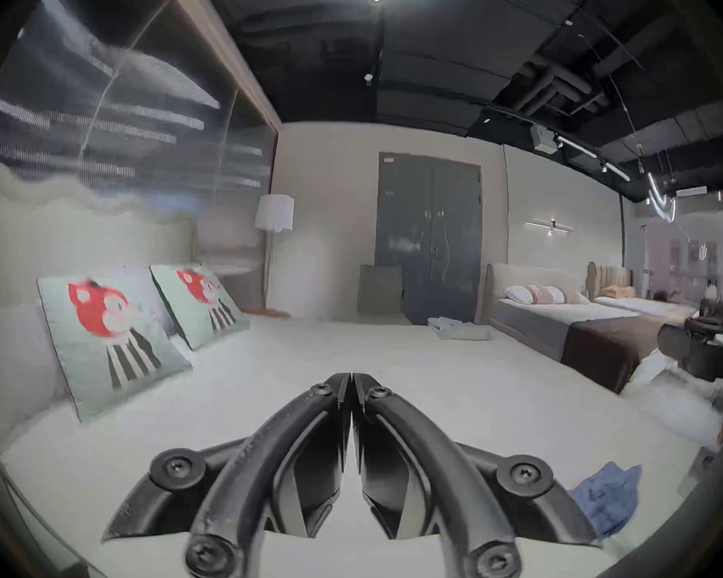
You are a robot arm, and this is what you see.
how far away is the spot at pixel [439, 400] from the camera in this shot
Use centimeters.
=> 59 cm
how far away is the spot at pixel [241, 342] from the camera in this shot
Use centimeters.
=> 91 cm
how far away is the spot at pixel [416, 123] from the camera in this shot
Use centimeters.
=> 261 cm
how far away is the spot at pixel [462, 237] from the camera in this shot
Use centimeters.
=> 291 cm
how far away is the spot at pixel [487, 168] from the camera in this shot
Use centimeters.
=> 280 cm
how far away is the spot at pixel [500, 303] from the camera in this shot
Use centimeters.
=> 266 cm
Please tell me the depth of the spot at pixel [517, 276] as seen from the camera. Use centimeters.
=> 276 cm
